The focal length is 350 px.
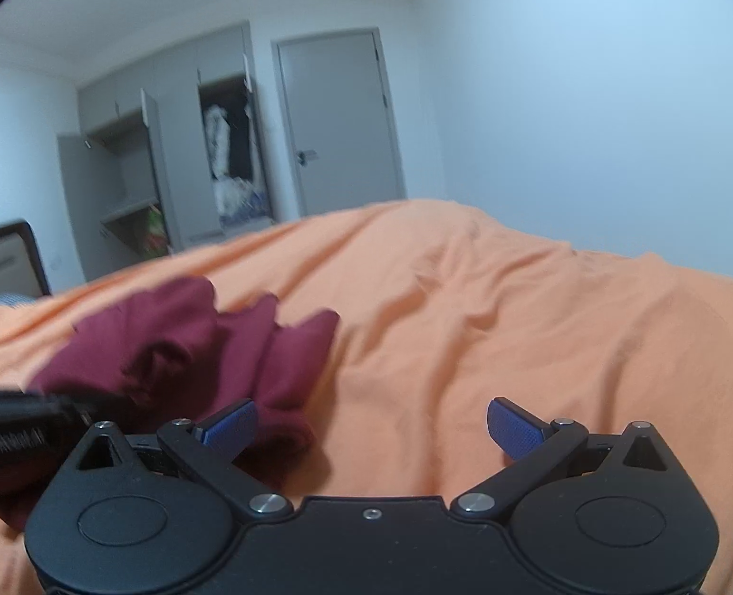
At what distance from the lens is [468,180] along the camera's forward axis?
253.4cm

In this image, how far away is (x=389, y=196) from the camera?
3.014 metres

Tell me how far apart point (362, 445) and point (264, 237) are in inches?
25.62

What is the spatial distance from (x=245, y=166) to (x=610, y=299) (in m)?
3.044

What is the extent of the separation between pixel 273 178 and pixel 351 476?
9.675 feet

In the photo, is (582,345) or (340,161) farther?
(340,161)

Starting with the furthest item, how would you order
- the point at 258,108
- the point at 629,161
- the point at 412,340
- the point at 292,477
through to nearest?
the point at 258,108 → the point at 629,161 → the point at 412,340 → the point at 292,477

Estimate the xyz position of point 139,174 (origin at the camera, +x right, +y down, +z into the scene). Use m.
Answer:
(-2.391, -1.325, 3.007)

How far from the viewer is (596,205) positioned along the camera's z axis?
4.407ft

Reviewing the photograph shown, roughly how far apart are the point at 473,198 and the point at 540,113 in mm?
1079

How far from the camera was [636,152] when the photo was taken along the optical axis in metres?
1.005

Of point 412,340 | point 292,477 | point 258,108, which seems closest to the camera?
point 292,477

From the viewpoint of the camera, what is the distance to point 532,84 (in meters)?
1.470

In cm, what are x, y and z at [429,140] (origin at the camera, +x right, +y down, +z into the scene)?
(55.0, -138.8, 288.2)

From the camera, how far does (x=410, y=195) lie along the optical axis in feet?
9.964

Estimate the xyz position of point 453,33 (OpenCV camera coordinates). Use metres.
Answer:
(0.613, -1.937, 2.001)

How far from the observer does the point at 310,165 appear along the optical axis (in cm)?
281.3

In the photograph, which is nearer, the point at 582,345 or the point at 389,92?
the point at 582,345

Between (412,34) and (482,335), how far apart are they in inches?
130.00

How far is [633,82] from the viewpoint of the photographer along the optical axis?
0.865m

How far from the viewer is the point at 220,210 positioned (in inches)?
109.33

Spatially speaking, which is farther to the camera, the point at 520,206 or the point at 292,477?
the point at 520,206

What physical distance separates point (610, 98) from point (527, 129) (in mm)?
663
